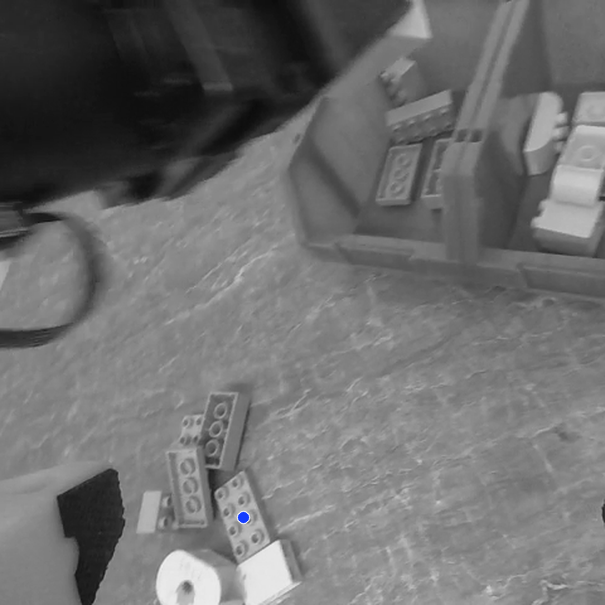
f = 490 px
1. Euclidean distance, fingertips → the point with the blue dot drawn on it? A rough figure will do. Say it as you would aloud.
three hundred thirty-four millimetres
